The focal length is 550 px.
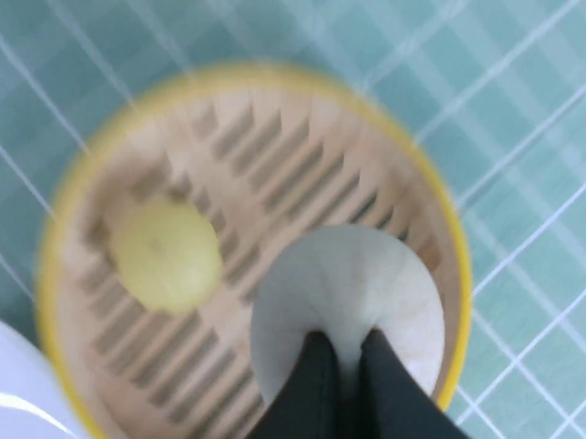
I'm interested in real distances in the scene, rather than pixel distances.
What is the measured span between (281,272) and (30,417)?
0.895 feet

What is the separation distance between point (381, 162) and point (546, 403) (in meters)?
0.184

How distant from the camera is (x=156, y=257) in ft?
0.941

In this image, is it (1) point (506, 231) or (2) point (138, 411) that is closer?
(2) point (138, 411)

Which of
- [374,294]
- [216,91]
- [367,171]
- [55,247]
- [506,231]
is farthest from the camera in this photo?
[506,231]

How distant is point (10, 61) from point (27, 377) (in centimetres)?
19.7

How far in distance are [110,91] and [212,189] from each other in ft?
0.325

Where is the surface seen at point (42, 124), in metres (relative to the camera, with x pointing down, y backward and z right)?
(-0.060, -0.360, -0.157)

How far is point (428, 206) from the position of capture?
31.4 cm

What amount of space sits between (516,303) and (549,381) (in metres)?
0.052

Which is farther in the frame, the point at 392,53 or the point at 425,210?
the point at 392,53

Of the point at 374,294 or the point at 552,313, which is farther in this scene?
the point at 552,313

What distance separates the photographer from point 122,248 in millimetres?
294

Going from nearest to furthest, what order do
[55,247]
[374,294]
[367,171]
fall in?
1. [374,294]
2. [55,247]
3. [367,171]

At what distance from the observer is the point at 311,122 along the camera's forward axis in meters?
0.336

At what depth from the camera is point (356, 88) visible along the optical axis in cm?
36.7

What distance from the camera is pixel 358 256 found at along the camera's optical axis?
0.118 meters

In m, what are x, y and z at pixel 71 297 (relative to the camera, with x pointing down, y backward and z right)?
(0.043, -0.310, -0.121)

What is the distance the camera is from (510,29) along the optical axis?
1.232ft

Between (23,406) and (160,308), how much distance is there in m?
0.099

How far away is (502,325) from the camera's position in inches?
13.73

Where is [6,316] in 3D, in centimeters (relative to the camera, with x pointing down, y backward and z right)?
(5.9, -34.2, -17.2)

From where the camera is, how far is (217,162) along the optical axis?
333 millimetres
